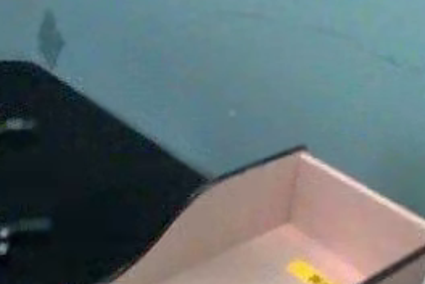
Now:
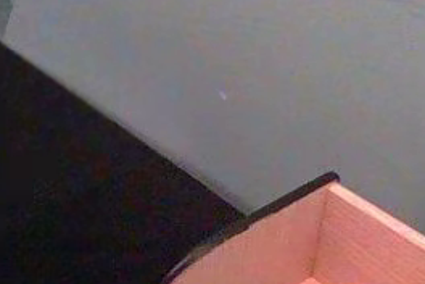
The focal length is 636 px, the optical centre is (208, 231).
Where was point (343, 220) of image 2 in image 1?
[311, 178]
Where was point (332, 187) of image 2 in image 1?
[302, 155]
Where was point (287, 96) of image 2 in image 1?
[277, 108]
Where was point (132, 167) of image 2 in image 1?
[159, 168]
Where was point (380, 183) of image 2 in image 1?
[344, 169]
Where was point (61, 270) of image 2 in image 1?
[105, 236]
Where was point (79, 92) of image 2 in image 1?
[116, 113]
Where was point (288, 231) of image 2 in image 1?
[270, 182]
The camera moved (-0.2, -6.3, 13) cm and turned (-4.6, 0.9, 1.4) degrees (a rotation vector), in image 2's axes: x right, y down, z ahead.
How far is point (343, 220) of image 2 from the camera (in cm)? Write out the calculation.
Same point in image 1: (311, 178)
Lens distortion: small
Without the rotation = (311, 178) rotated by (4.6, -0.9, -1.4) degrees = (300, 124)
Parallax in y = 124 - 220 = -96 px
Pixels from centre = 124 - 231 = -107 px
Depth = (focal length * move down - pixels from centre * move ahead) / parallax = (636 * (-6.3) - (-107) * 13) / (-96) = (-4006.8 - (-1391)) / (-96) = -2615.8 / (-96) = 27.2 cm
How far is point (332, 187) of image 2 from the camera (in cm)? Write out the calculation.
Same point in image 1: (302, 155)
Lens distortion: small
Without the rotation = (302, 155) rotated by (4.6, -0.9, -1.4) degrees = (290, 101)
Parallax in y = 101 - 187 = -86 px
Pixels from centre = 101 - 231 = -130 px
Depth = (focal length * move down - pixels from centre * move ahead) / parallax = (636 * (-6.3) - (-130) * 13) / (-86) = (-4006.8 - (-1690)) / (-86) = -2316.8 / (-86) = 26.9 cm
